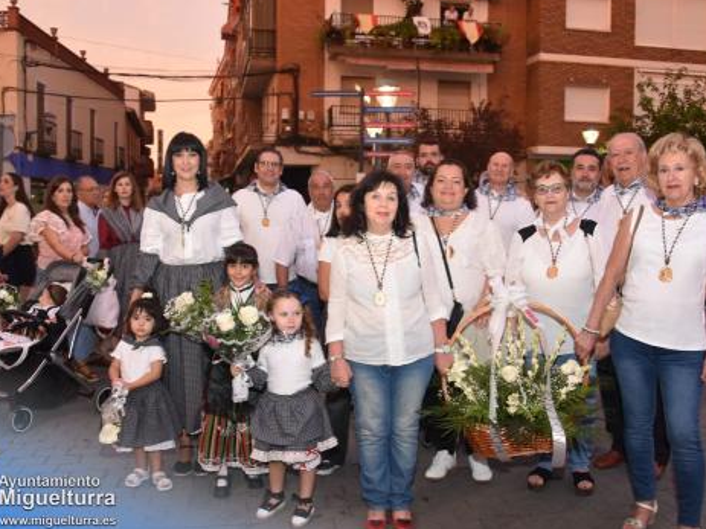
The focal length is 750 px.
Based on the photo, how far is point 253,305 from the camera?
4729mm

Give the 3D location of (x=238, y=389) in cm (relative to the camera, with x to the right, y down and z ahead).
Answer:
(-72, 79, 477)

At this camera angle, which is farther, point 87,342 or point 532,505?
point 87,342

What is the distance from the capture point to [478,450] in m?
4.18

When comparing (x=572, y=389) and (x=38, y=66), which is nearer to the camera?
(x=572, y=389)

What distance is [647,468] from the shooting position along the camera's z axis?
429 centimetres

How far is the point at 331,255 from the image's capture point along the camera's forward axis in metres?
4.75

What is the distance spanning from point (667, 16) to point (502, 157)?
26249 millimetres

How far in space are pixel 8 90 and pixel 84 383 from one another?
2389cm

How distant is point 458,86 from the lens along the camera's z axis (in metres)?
28.2

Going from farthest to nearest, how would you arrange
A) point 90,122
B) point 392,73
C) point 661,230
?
point 90,122 > point 392,73 > point 661,230

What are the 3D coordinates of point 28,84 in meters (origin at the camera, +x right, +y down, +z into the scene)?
(-12.19, -6.76, 28.57)

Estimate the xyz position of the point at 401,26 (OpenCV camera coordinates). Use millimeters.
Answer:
(1689, -8219, 25904)

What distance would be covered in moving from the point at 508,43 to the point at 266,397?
25878 mm

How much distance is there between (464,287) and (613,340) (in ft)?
3.85

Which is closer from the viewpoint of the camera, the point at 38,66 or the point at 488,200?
the point at 488,200

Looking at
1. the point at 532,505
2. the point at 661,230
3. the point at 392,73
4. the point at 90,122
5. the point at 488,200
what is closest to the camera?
the point at 661,230

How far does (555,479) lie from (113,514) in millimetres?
2918

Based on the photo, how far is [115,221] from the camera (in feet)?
27.3

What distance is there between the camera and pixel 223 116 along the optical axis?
226ft

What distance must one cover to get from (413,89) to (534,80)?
14.9 feet

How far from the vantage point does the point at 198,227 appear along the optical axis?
535 centimetres

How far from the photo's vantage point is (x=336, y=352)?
4.35 meters
